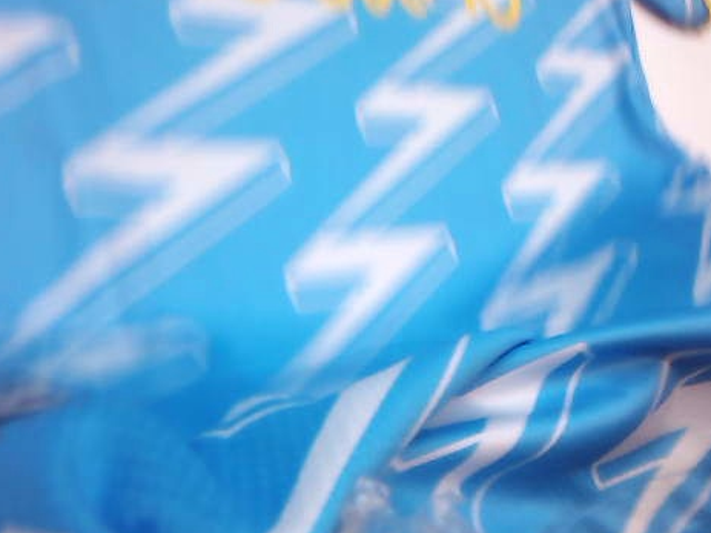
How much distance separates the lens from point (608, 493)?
0.885 ft

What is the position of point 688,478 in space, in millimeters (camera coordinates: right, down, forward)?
(135, 86, 281)

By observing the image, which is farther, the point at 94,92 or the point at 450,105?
the point at 450,105

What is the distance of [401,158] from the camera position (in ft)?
1.095

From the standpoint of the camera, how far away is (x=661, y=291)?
333mm

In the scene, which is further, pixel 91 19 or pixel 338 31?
pixel 338 31

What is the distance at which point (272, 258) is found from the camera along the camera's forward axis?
278 mm

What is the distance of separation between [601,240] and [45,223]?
0.259 metres

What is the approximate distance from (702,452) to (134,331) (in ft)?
0.754

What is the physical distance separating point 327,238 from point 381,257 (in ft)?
0.083

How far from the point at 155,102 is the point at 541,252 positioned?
0.627 feet

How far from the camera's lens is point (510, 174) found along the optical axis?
0.363 meters

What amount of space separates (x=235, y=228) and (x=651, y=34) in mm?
365

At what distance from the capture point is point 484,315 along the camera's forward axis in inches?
12.12

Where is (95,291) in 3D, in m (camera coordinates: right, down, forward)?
(-0.090, 0.009, 0.244)

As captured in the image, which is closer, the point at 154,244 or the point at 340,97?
the point at 154,244

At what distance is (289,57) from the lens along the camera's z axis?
32.3 centimetres

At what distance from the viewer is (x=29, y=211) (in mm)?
246

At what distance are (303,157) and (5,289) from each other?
5.16 inches

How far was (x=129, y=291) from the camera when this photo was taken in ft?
0.815

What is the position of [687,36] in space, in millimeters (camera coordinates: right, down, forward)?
(245, -170, 517)
